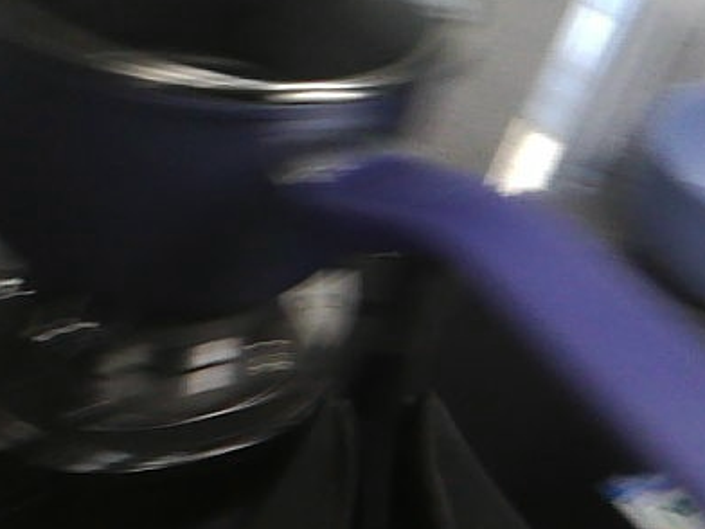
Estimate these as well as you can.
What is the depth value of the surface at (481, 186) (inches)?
Around 8 inches.
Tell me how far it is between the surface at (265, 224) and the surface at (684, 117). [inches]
roughly 13 inches
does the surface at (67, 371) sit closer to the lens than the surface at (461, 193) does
nope
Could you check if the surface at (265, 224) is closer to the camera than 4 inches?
nope
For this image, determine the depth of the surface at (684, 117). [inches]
19 inches, roughly.
